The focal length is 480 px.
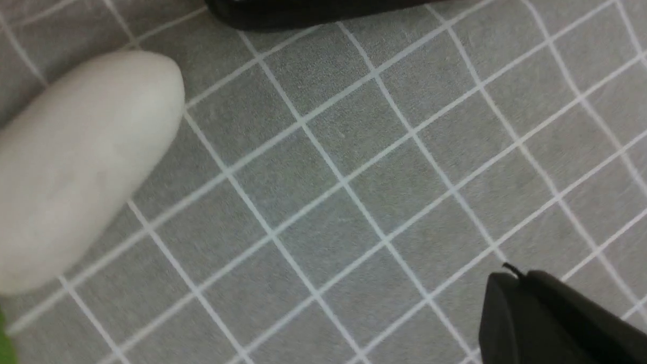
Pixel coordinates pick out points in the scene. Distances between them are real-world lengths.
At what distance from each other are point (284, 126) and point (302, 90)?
0.02 m

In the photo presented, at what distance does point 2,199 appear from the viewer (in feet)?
0.64

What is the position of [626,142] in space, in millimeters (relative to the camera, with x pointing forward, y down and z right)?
(282, -24, 178)

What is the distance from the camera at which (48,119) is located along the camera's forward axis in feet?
0.66

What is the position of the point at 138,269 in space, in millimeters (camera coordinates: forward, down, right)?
(247, 45, -94)

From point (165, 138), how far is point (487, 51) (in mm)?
186

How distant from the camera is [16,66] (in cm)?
25.1

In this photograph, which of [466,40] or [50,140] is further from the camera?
[466,40]

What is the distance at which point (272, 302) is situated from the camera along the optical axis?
25.2 centimetres

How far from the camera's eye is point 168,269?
24.9cm

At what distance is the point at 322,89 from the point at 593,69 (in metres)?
0.16

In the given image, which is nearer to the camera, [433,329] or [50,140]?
[50,140]

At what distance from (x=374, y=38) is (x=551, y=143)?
118 mm

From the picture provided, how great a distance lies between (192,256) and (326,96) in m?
0.11

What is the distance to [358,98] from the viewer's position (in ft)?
0.88

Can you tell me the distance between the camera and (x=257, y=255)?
254 mm

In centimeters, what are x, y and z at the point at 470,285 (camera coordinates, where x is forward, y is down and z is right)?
(26.3, 5.7, 8.1)

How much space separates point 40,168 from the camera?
0.653 ft

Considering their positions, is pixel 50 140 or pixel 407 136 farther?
pixel 407 136

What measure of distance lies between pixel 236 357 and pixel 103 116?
13.4 cm

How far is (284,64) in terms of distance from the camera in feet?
0.87
